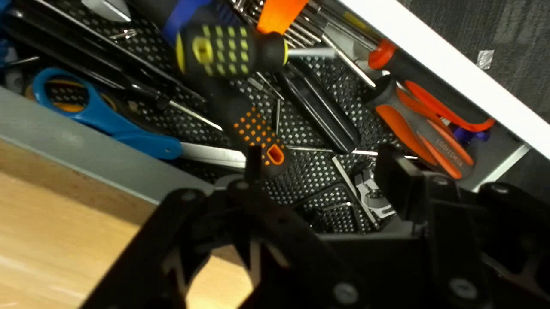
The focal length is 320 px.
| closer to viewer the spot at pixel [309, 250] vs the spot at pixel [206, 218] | The spot at pixel [309, 250]. |
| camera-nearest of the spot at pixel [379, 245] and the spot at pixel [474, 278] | The spot at pixel [474, 278]. |
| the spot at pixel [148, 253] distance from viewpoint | 8.4 centimeters. |
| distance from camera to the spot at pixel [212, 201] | 11.5 centimeters. |
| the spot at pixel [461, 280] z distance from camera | 7.0 centimeters. |
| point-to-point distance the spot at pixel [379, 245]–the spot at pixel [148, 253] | 6.5 centimeters. |
